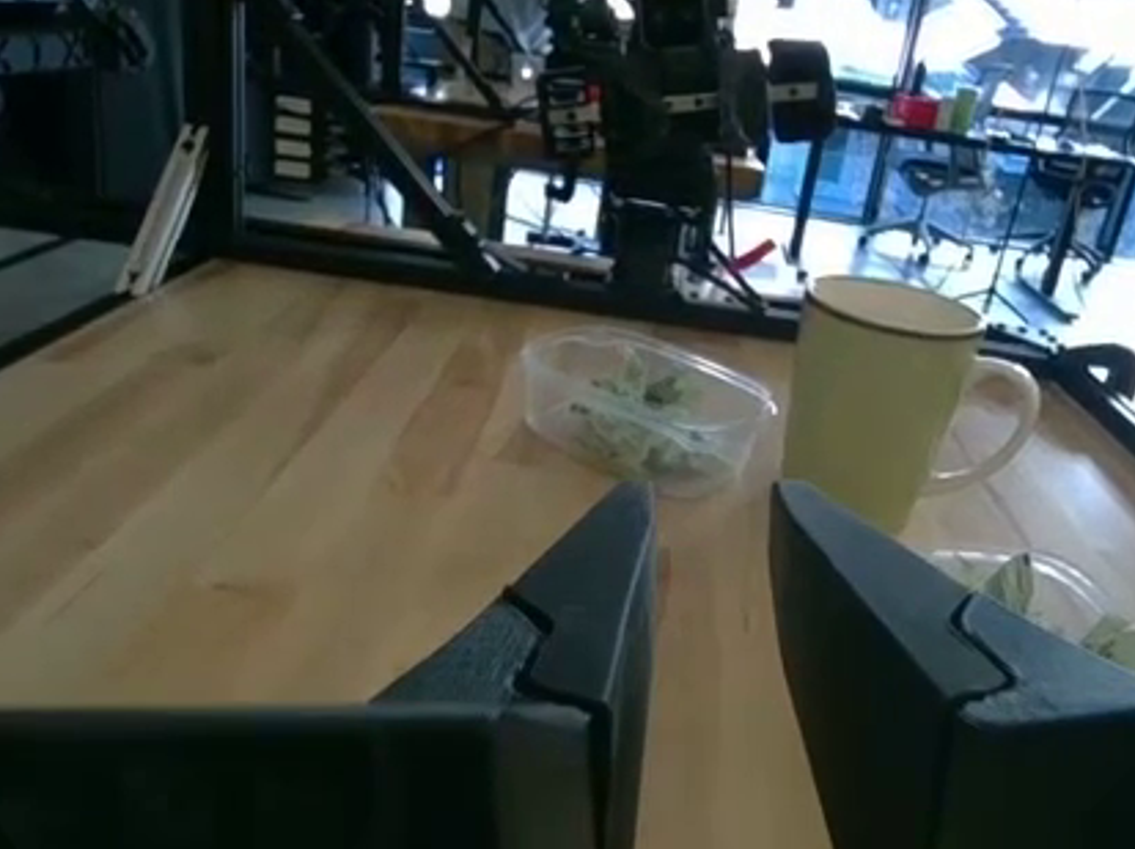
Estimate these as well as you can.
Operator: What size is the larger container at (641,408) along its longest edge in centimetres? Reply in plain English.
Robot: Roughly 14.2 centimeters.
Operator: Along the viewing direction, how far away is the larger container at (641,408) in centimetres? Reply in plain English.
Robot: Roughly 49.5 centimeters from the viewpoint.
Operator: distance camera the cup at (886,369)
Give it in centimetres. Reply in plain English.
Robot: About 43.5 centimeters from the camera.
